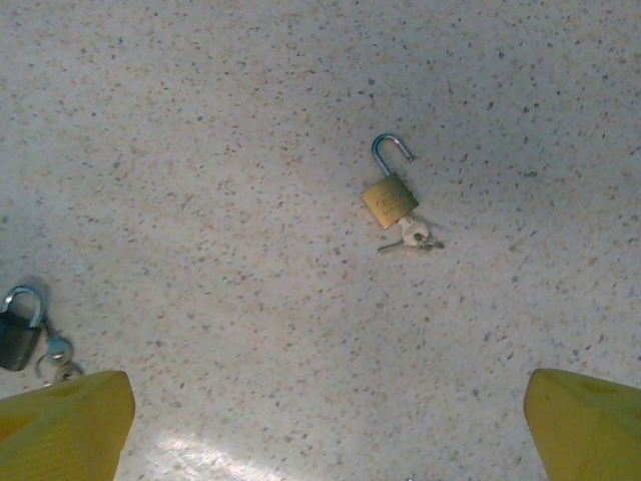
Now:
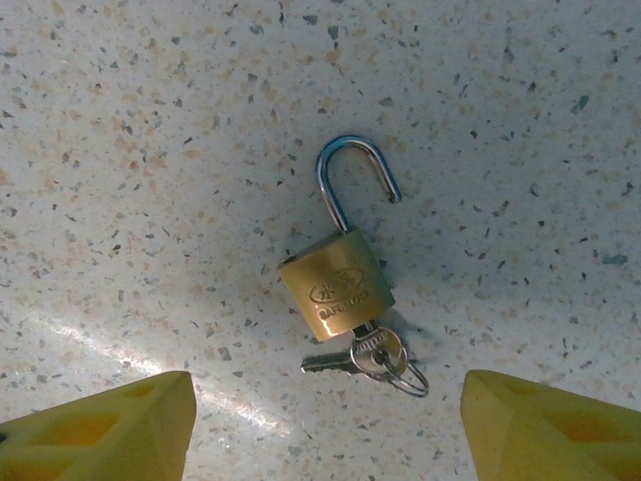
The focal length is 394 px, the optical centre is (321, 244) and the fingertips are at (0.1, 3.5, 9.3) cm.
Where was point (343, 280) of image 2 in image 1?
[391, 195]
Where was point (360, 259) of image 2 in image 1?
[398, 186]
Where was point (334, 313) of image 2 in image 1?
[389, 211]
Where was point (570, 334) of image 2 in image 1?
[519, 217]
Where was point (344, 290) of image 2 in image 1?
[392, 199]
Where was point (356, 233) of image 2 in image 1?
[394, 175]
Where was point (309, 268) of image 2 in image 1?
[374, 191]
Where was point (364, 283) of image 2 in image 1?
[402, 196]
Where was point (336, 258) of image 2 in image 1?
[386, 186]
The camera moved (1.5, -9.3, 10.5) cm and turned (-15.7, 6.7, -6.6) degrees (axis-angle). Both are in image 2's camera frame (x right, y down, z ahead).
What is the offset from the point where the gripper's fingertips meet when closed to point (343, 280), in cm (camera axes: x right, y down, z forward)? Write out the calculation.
In image 1: (391, 195)
Lens distortion: small
Corrected for the turn = (391, 195) rotated by (15.7, -6.7, 6.6) degrees = (359, 87)
Disparity in y = 87 - 280 = -193 px
Pixels from centre = 87 - 244 = -157 px
Depth = (focal length · move down - pixels from centre · move ahead) / disparity = (394 · (-9.3) - (-157) · 10.5) / (-193) = (-3664.2 - (-1648.5)) / (-193) = -2015.7 / (-193) = 10.4 cm
Right of the camera = (x - centre x) · depth / focal length = (343 - 321) · 10.4 / 394 = 0.6 cm
Down from the camera = (y - centre y) · depth / focal length = (280 - 244) · 10.4 / 394 = 1.0 cm
Offset = (right, down, depth) - fingertips = (0.6, 1.0, 10.4) - (0.1, 3.5, 9.3) = (0.5, -2.5, 1.1) cm
If I closed now, would that point be between the fingertips? no
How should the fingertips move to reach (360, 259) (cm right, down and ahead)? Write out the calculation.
In image 1: (398, 186)
Lens distortion: small
Corrected for the turn = (398, 186) rotated by (15.7, -6.7, 6.6) degrees = (368, 78)
Disparity in y = 78 - 259 = -181 px
Pixels from centre = 78 - 244 = -166 px
Depth = (focal length · move down - pixels from centre · move ahead) / disparity = (394 · (-9.3) - (-166) · 10.5) / (-181) = (-3664.2 - (-1743)) / (-181) = -1921.2 / (-181) = 10.6 cm
Right of the camera = (x - centre x) · depth / focal length = (360 - 321) · 10.6 / 394 = 1.0 cm
Down from the camera = (y - centre y) · depth / focal length = (259 - 244) · 10.6 / 394 = 0.4 cm
Offset = (right, down, depth) - fingertips = (1.0, 0.4, 10.6) - (0.1, 3.5, 9.3) = (0.9, -3.1, 1.3) cm
If I closed now, would that point be between the fingertips? no
